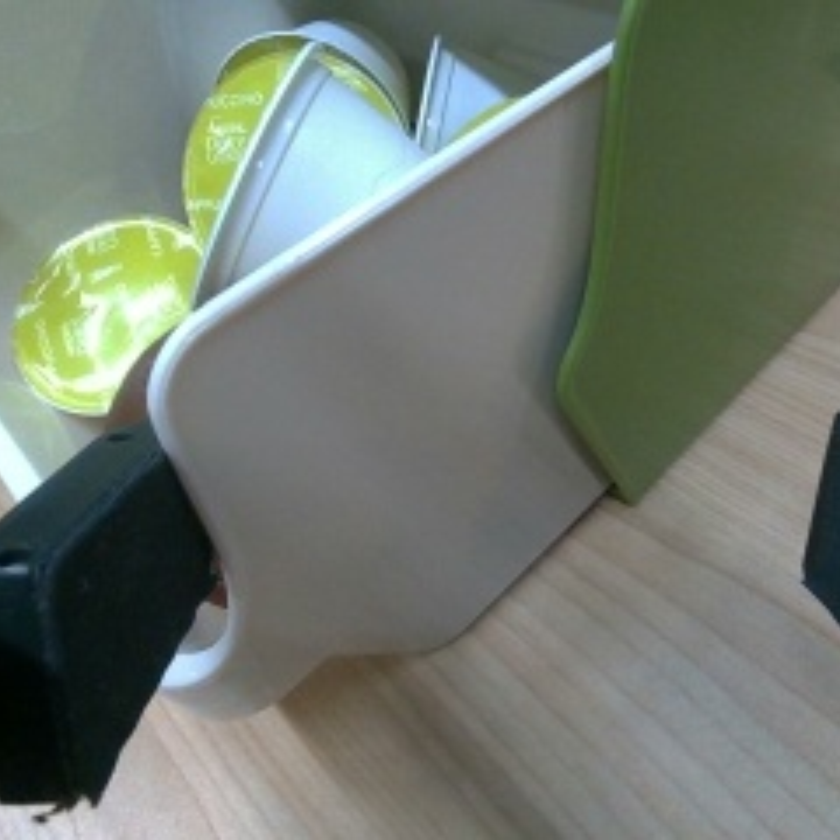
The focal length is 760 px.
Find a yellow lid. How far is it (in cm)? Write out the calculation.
Position in the image: (110, 288)
Endpoints: (35, 386), (170, 221)
Apparent size = √((170 − 35)² + (386 − 221)²) = 213 px
Actual size ≈ 5.0 cm
Depth = focal length × actual size / apparent size = 760 × 5.0 / 213 = 17.8 cm
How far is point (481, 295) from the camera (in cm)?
9.3
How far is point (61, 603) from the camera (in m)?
0.061
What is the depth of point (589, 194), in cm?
11.3
